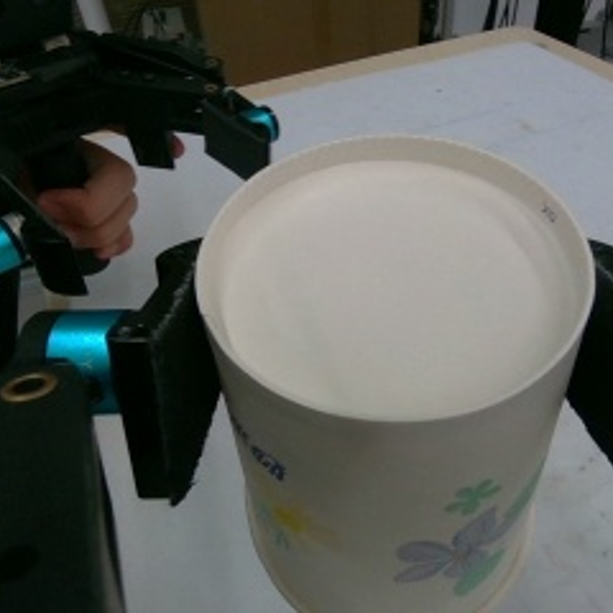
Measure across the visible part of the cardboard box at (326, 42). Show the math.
Physical size: about 72.8 cm
Endpoints: (205, 42), (417, 42)
Size in the image = 417 - 205 = 212 px
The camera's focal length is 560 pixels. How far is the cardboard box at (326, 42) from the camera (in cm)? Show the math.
Depth = focal length * physical size / size in the image = 560 * 72.8 / 212 = 192.3 cm
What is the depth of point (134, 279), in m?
0.353
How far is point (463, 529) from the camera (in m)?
0.086
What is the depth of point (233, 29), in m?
1.764
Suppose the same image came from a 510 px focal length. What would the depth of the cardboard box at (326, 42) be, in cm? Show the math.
Depth = focal length * physical size / size in the image = 510 * 72.8 / 212 = 175.1 cm
